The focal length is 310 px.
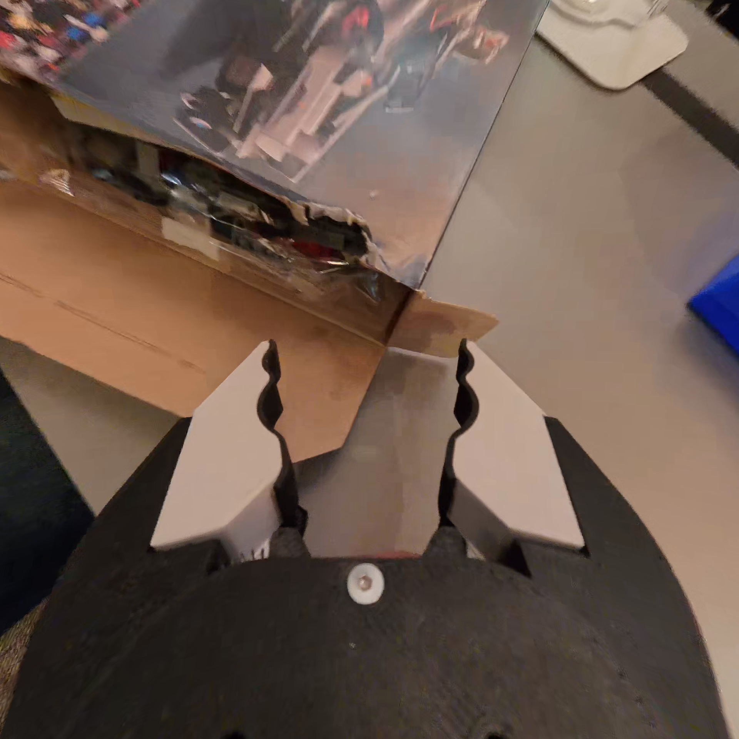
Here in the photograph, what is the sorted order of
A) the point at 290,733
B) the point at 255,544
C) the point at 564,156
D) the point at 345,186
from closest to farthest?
the point at 290,733, the point at 255,544, the point at 345,186, the point at 564,156

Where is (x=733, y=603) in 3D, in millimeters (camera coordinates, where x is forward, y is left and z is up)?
(183, -214, -138)

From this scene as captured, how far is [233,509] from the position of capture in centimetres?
6.4

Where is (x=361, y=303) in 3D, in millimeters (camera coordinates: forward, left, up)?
(181, 5, 38)

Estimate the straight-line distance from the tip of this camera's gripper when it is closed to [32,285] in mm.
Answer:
195

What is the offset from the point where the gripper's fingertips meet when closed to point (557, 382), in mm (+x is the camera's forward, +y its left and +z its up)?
(58, -127, -23)

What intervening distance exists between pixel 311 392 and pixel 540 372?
0.153m

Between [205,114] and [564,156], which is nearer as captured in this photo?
[205,114]

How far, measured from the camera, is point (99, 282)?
0.605ft

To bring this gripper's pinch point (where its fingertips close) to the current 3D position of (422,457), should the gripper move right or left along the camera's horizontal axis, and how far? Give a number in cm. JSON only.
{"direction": "right", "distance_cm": 3.1}

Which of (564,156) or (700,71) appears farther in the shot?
(700,71)

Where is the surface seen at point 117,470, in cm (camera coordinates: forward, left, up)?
(16.3, 13.2, -5.3)

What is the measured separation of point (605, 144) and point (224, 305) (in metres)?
0.359

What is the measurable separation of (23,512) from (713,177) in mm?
605

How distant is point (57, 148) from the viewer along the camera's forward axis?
0.194 meters

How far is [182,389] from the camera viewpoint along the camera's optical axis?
0.168 m

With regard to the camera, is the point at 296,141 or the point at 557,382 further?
the point at 557,382

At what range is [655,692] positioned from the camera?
0.042m

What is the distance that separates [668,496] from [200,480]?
0.267m

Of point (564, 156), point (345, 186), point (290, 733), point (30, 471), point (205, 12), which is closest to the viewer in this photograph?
point (290, 733)

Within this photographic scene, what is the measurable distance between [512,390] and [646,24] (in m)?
0.520

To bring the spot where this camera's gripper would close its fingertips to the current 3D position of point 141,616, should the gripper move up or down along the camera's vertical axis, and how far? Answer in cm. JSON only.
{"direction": "down", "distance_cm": 5.4}

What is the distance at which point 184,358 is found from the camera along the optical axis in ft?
0.580

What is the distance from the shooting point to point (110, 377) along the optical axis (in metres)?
0.161

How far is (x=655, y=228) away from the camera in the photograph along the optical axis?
10.31 inches

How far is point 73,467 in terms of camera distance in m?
0.161

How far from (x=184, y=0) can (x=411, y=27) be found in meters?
0.126
